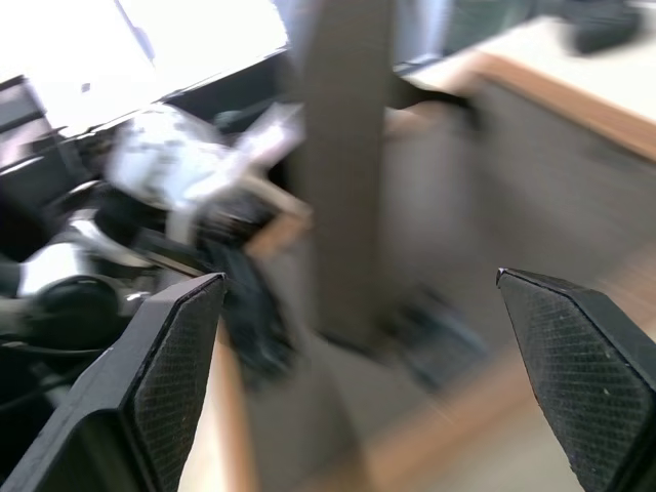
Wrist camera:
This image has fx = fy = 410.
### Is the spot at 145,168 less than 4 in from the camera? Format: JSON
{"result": false}

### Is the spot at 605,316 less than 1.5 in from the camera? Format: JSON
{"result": false}

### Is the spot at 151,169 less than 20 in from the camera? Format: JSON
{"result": true}

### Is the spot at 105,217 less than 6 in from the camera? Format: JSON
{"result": false}

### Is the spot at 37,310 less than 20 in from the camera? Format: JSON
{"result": true}

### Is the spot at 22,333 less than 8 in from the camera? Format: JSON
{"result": false}

